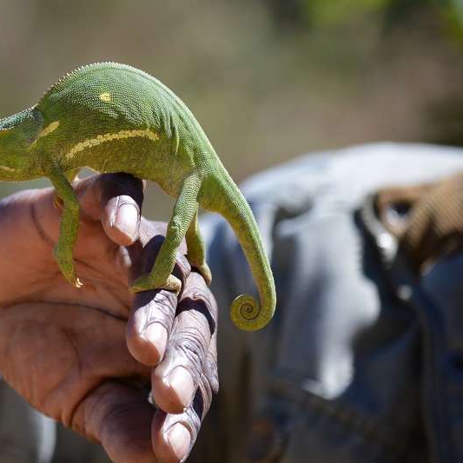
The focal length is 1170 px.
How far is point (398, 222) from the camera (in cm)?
73.4
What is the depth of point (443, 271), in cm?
68.5
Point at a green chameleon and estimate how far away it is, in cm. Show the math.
Location: (129, 146)
Edges: (25, 109), (273, 279)
Apparent span = sqrt((273 - 25)^2 + (279 - 109)^2) = 301 px
Real span ≈ 13.0 cm
Depth = focal length * real span / apparent span = 1170 * 13.0 / 301 = 50.5 cm
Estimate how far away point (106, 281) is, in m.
0.54
